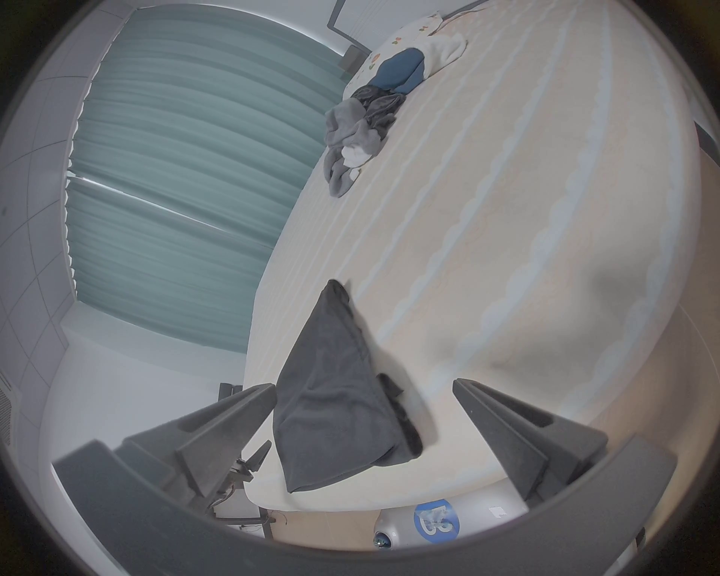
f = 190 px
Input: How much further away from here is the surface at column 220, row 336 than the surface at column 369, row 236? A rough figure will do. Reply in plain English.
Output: The additional distance from the camera to the surface at column 220, row 336, beyond the surface at column 369, row 236, is 180 centimetres.
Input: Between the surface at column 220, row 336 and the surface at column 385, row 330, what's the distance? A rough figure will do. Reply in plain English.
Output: The real-world distance between the surface at column 220, row 336 and the surface at column 385, row 330 is approximately 265 centimetres.
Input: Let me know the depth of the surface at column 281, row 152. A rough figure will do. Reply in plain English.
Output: The surface at column 281, row 152 has a depth from the camera of 122 centimetres.
